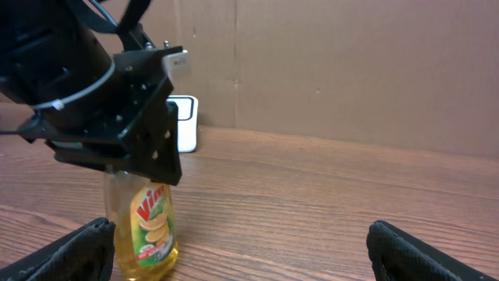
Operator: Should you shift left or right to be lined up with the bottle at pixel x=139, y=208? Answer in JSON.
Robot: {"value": "left"}
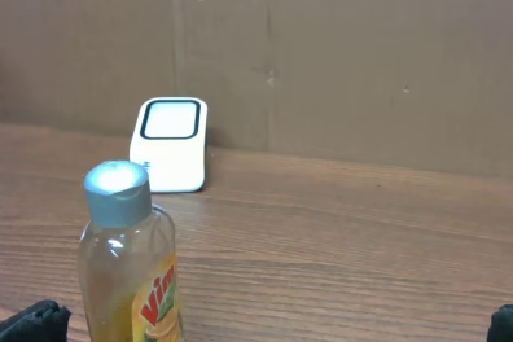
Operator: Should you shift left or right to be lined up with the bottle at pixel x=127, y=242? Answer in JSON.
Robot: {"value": "left"}
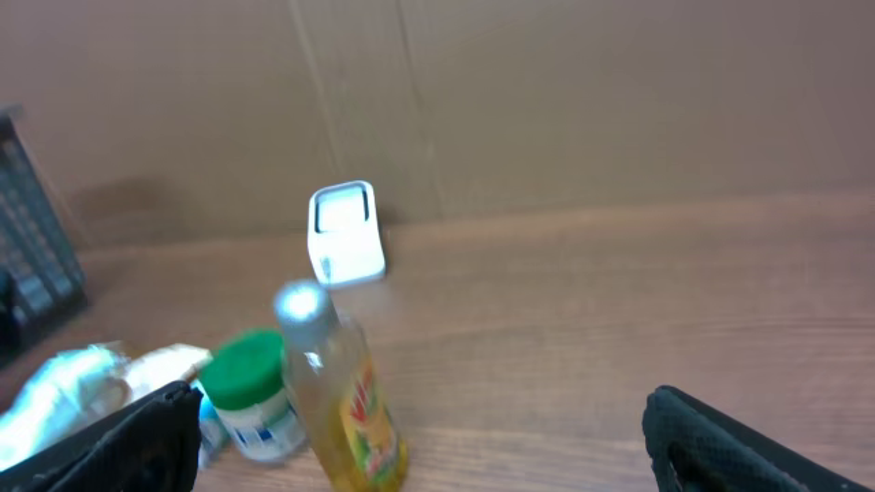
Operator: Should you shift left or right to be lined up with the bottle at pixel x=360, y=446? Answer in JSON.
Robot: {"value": "left"}
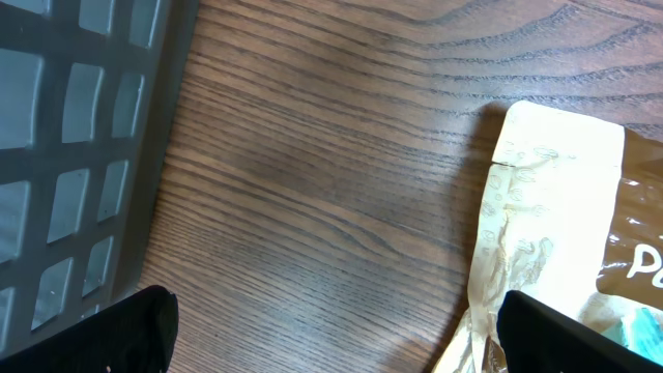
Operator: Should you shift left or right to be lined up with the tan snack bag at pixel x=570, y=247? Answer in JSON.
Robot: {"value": "right"}
